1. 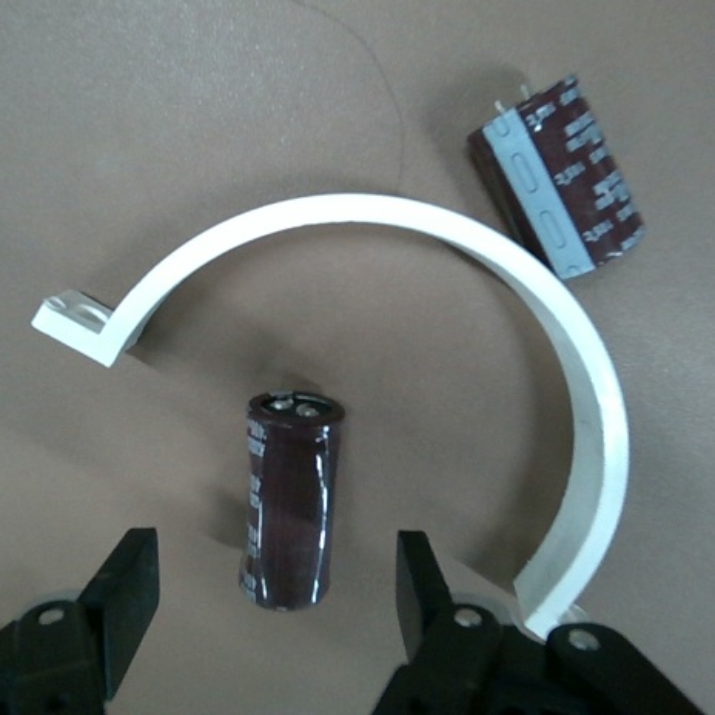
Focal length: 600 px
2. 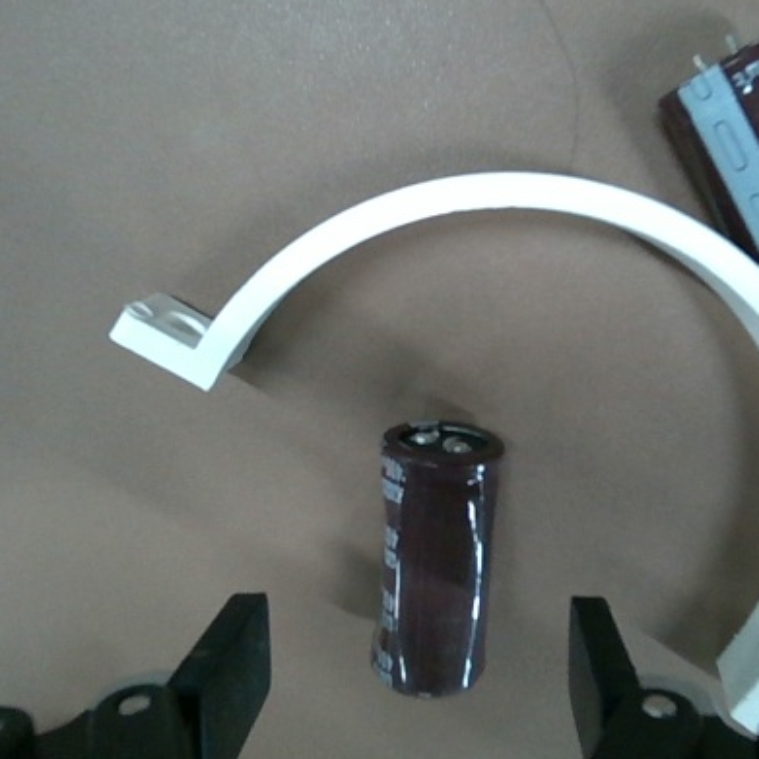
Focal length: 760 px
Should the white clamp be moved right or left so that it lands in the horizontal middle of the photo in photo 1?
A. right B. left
B
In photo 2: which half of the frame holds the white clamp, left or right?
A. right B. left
A
